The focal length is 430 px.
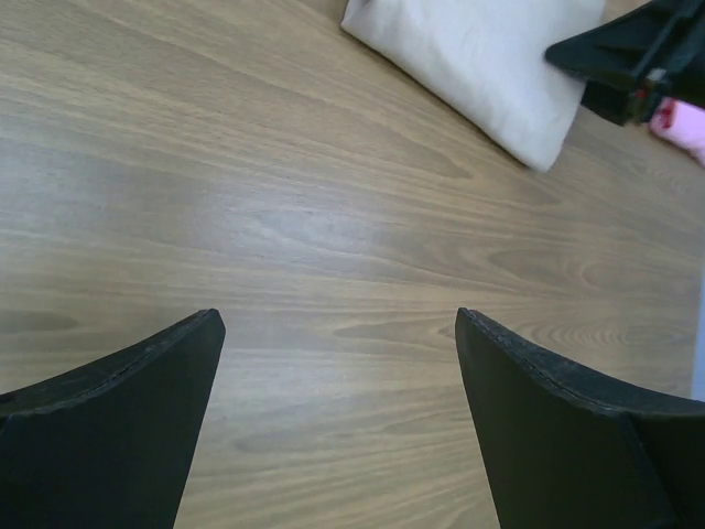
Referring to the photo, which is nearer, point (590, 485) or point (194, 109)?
point (590, 485)

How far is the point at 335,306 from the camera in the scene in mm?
288

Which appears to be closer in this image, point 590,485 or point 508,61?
point 590,485

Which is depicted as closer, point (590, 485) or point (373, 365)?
point (590, 485)

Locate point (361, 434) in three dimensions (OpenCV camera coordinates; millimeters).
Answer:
(5, 116, 306)

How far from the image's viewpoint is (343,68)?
0.925ft

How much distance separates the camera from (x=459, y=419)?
14.29 inches

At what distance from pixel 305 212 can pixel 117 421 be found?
0.651 feet

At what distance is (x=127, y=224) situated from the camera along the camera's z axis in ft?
0.705

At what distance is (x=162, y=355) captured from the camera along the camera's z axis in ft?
0.344

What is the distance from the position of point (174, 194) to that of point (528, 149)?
0.944 feet

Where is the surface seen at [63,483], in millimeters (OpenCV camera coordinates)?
(-48, 35, 70)

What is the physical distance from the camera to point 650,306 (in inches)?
22.36

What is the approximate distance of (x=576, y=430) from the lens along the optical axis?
0.072 metres

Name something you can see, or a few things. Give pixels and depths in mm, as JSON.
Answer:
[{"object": "beige shirt", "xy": [485, 56], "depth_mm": 321}]

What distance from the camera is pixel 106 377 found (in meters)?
0.088

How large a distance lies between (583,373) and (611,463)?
0.096 ft

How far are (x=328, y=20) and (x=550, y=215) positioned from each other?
0.279 m
